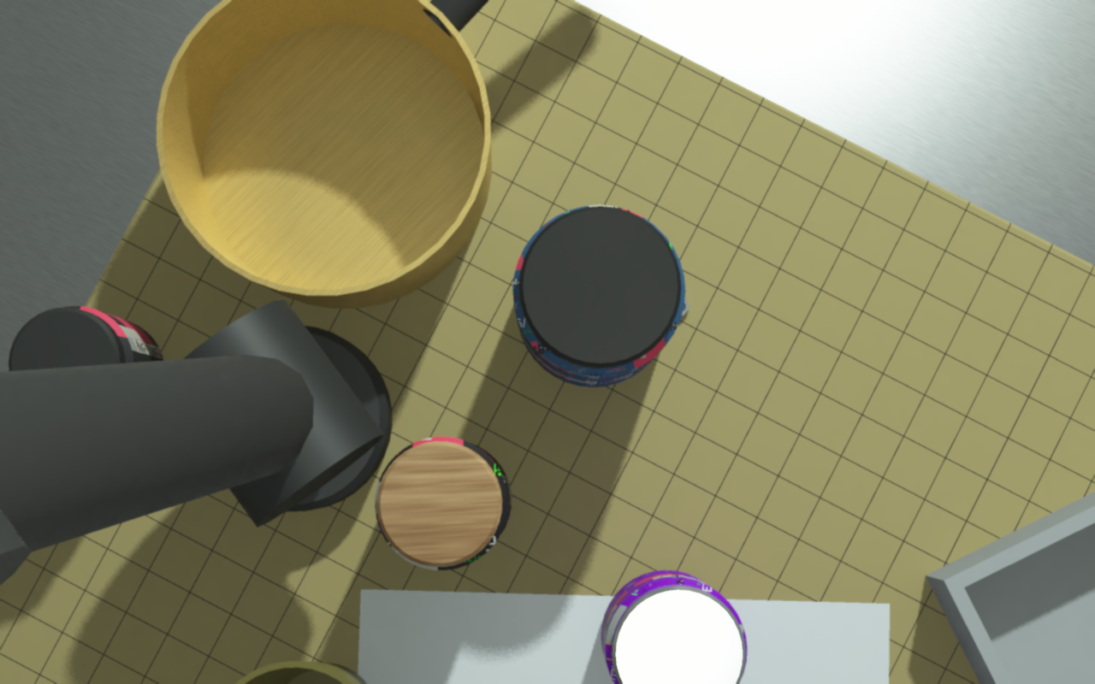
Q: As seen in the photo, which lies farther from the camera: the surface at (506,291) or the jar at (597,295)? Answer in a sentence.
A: Between the surface at (506,291) and the jar at (597,295), the greater distance from the camera belongs to the surface at (506,291).
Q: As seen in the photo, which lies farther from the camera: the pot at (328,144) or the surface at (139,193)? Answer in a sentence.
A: Between the pot at (328,144) and the surface at (139,193), the greater distance from the camera belongs to the surface at (139,193).
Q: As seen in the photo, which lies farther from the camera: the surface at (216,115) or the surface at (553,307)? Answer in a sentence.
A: Between the surface at (216,115) and the surface at (553,307), the greater distance from the camera belongs to the surface at (216,115).
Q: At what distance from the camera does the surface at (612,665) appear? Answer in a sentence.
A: In camera coordinates, the surface at (612,665) has a depth of 855 millimeters.
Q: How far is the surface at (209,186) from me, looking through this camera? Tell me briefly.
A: The depth of the surface at (209,186) is 951 millimeters.
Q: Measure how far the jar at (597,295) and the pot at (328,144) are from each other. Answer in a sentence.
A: Taking depth into account, the jar at (597,295) and the pot at (328,144) are 218 millimeters apart.
